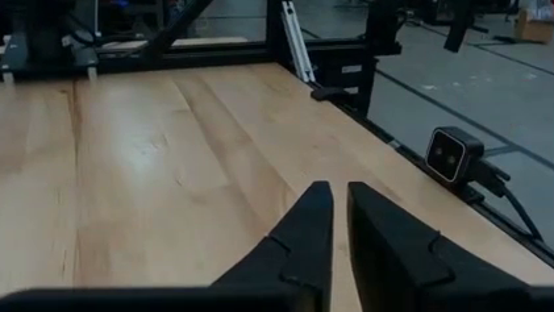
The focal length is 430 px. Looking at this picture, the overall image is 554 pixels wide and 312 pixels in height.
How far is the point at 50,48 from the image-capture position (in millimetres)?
623

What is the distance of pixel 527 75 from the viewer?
344.3cm

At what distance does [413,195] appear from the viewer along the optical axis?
0.422 metres

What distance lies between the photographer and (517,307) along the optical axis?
0.037 meters

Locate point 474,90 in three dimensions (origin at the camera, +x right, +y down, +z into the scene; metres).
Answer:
(1.485, -0.493, 3.089)

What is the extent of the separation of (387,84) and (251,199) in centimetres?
286.8

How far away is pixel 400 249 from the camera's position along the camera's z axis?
0.070 m

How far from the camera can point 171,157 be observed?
46.1cm

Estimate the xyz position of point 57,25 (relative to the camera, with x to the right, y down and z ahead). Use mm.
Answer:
(-314, -187, 616)

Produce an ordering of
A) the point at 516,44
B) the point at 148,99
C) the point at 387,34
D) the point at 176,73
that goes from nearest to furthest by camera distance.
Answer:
the point at 148,99 → the point at 176,73 → the point at 387,34 → the point at 516,44

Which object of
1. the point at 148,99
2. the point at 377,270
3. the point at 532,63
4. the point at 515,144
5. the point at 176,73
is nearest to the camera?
the point at 377,270

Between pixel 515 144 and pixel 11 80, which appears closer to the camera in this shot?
pixel 11 80

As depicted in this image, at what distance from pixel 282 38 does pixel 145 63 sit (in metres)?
0.247

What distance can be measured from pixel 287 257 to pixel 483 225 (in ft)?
1.224

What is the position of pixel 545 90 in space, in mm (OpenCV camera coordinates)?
(2100, -512, 3167)

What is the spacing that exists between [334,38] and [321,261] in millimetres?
851

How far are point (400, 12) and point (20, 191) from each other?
2.474 feet

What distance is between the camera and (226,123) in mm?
541

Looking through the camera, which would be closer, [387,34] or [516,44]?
[387,34]

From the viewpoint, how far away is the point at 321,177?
444 mm

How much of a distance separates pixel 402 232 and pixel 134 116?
51.2 cm

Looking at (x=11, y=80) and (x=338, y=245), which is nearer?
(x=338, y=245)

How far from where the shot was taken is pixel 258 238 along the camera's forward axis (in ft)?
1.170
